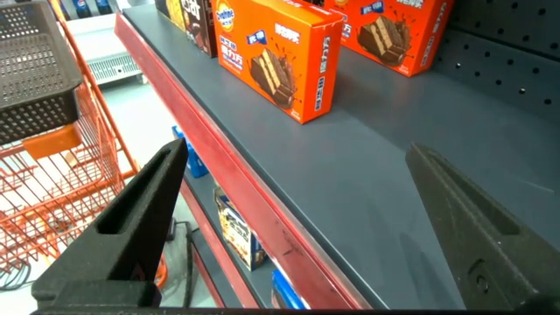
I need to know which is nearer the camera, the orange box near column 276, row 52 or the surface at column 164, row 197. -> the surface at column 164, row 197
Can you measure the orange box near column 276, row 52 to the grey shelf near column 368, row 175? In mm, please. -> 165 mm
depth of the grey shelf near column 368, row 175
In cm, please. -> 27.2 cm
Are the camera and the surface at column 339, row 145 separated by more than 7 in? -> yes
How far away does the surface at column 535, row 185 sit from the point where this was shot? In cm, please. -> 26.6 cm
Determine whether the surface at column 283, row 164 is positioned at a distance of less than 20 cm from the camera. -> no
